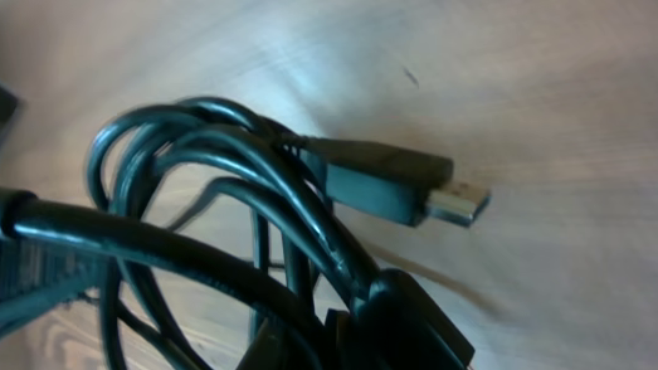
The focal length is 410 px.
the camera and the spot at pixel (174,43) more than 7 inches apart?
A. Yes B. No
A.
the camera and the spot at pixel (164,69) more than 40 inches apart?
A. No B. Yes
A.
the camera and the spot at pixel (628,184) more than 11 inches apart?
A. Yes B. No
B.
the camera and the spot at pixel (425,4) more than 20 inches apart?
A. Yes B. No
B.
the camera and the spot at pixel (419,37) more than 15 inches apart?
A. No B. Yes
A.
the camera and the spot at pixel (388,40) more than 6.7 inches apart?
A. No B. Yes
B.
